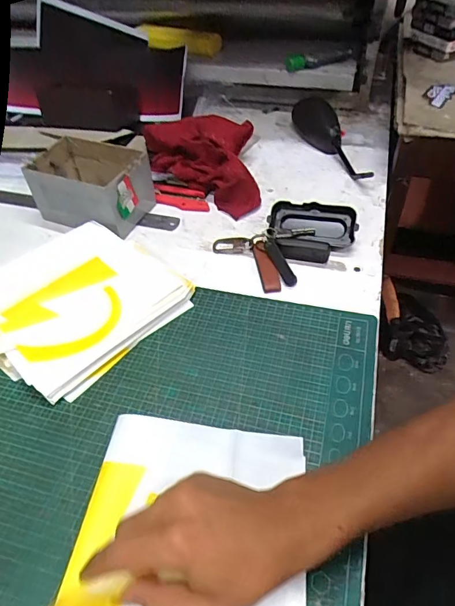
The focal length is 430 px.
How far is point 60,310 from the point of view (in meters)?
0.479

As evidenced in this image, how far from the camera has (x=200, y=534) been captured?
258 millimetres

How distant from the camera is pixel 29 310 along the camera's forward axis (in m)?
0.479

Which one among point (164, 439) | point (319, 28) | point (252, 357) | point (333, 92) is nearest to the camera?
point (164, 439)

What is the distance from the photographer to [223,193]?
639 millimetres

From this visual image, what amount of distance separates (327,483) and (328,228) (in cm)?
37.4

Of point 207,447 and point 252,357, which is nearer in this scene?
point 207,447

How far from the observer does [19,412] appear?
0.419 meters

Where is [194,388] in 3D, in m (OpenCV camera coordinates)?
(-0.033, 0.085, 0.425)

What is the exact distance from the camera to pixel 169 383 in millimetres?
432

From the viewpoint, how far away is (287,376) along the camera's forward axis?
16.93 inches

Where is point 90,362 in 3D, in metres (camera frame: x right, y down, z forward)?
(-0.142, 0.061, 0.445)

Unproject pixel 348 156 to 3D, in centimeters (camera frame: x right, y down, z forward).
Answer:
(20.9, -25.4, 74.6)

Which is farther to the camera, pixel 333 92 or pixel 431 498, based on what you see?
pixel 333 92

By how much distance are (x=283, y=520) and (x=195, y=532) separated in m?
0.060

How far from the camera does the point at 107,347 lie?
457 mm

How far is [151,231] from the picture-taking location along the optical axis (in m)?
0.625

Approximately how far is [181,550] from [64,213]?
50.5cm

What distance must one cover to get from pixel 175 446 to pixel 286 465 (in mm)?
94

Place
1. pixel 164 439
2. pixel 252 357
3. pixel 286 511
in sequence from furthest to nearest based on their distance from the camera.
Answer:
1. pixel 252 357
2. pixel 164 439
3. pixel 286 511

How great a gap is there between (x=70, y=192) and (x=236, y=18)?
86.2 cm

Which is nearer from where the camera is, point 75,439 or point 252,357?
point 75,439

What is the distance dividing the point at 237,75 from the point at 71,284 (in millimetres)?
593
